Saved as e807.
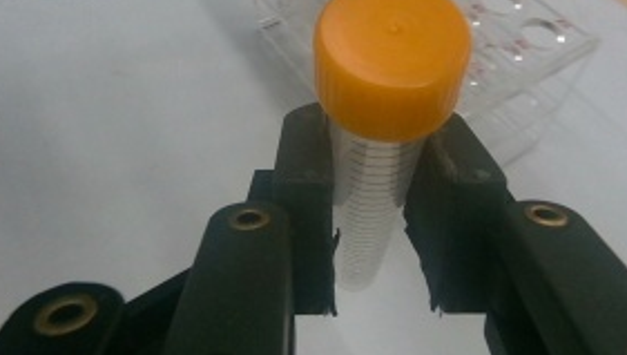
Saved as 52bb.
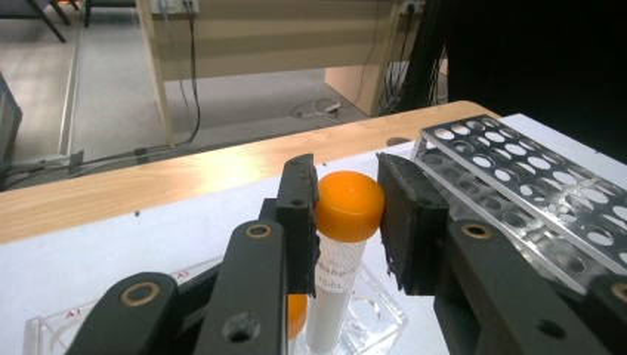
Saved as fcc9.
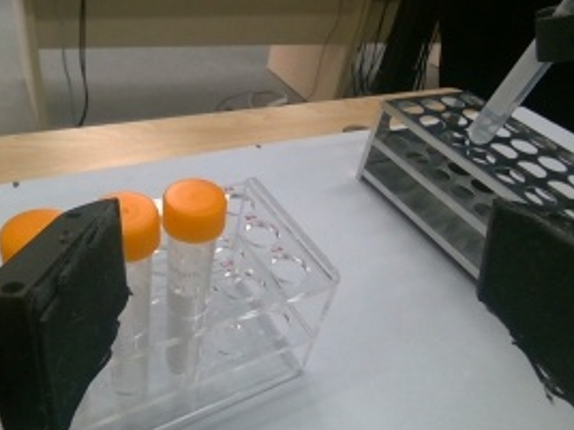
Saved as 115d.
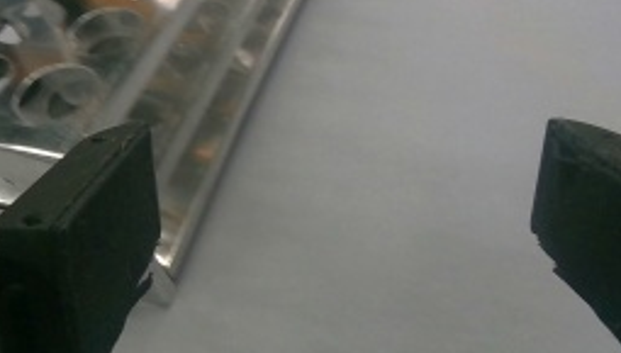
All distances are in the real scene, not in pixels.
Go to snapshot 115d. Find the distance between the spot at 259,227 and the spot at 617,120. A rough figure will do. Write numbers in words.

Fourteen centimetres.

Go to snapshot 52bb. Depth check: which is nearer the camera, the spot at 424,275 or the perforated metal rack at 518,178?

The spot at 424,275.

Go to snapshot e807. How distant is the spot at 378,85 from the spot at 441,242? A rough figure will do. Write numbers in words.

Three centimetres.

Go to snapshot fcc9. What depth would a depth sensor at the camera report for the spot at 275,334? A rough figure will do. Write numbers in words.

Twenty-one centimetres.

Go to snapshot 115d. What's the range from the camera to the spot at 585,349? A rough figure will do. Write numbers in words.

Fifteen centimetres.

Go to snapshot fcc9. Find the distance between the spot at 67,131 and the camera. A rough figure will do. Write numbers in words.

Forty-two centimetres.

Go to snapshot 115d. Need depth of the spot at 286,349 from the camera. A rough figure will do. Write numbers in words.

Sixteen centimetres.

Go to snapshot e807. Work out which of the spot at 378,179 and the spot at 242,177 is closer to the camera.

The spot at 378,179.

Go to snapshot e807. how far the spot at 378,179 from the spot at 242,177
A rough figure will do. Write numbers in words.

Sixteen centimetres.

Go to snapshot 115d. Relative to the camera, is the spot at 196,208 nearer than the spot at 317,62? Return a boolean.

True

